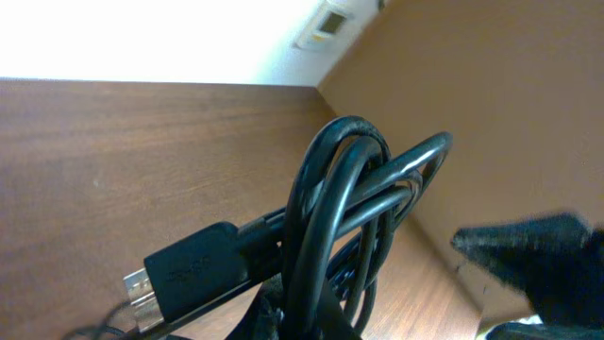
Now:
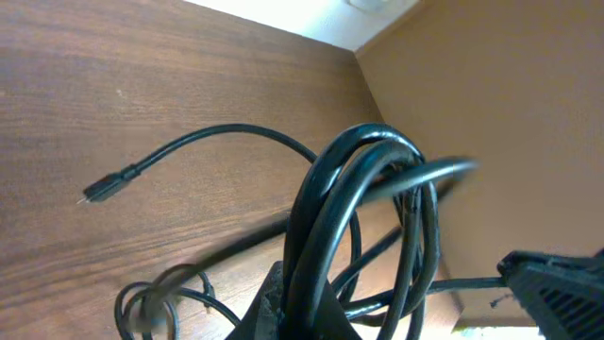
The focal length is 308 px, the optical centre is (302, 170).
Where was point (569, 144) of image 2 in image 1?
[530, 127]
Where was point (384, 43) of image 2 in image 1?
[340, 73]
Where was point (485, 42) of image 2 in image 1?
[429, 53]
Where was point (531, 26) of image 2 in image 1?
[465, 32]
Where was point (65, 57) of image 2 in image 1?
[38, 163]
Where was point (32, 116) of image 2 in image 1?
[13, 228]
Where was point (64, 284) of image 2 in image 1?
out of view
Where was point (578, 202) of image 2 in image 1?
[554, 179]
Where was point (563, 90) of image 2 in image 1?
[509, 81]
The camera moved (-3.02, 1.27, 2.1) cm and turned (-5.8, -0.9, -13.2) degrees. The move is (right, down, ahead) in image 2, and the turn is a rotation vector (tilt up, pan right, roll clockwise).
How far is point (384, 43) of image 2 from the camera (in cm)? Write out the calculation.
Same point in image 1: (340, 73)
Lens distortion: small
Without the rotation = (340, 73) rotated by (5.8, 0.9, 13.2) degrees = (372, 50)
Disparity in x = 372 − 384 = -12 px
Pixels from centre = 372 − 302 = 70 px
Depth = (focal length × move right − pixels from centre × move ahead) ÷ disparity = (308 × (-3.02) − 70 × 2.1) ÷ (-12) = (-930.16 − 147) ÷ (-12) = -1077.16 ÷ (-12) = 89.8 cm
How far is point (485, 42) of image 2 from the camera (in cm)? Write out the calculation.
Same point in image 1: (429, 53)
Lens distortion: small
Without the rotation = (429, 53) rotated by (5.8, 0.9, 13.2) degrees = (468, 50)
Disparity in x = 468 − 485 = -17 px
Pixels from centre = 468 − 302 = 166 px
Depth = (focal length × move right − pixels from centre × move ahead) ÷ disparity = (308 × (-3.02) − 166 × 2.1) ÷ (-17) = (-930.16 − 348.6) ÷ (-17) = -1278.76 ÷ (-17) = 75.2 cm
